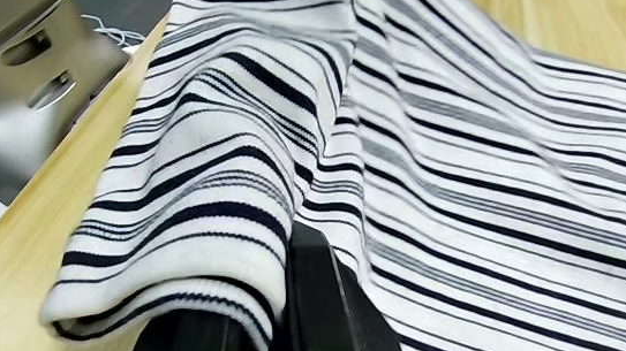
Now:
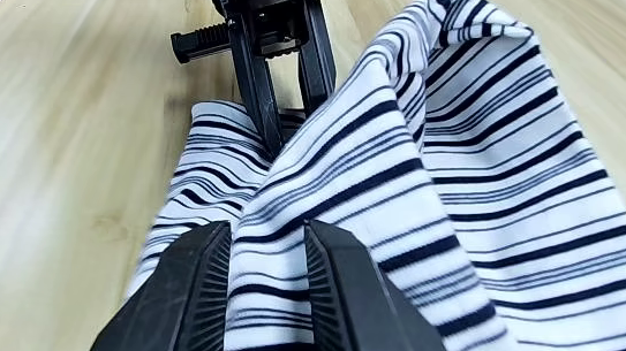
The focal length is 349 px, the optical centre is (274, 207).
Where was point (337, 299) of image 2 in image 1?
on the gripper
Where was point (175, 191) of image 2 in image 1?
moved
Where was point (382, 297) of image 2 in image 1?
on the gripper
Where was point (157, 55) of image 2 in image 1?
out of view
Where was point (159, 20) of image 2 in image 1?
out of view
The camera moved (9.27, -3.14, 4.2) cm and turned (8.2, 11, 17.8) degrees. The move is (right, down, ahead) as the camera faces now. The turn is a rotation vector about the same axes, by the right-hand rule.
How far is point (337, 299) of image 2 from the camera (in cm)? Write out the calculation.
Same point in image 1: it moves with the camera, so can't triangulate
Estimated depth ~ 6.3 cm
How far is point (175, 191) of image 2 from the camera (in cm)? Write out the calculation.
Same point in image 1: it moved, so can't triangulate
Estimated depth ~ 15.9 cm
